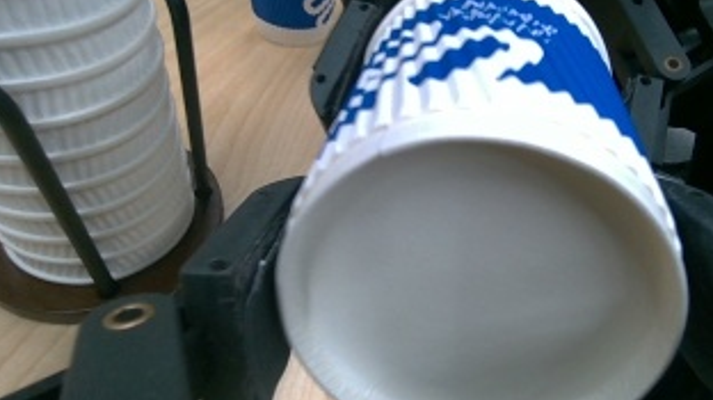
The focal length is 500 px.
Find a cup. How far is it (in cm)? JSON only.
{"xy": [483, 280], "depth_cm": 7.0}
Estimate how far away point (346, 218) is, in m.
0.068
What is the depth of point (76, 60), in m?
0.146
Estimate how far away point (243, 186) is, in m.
0.280
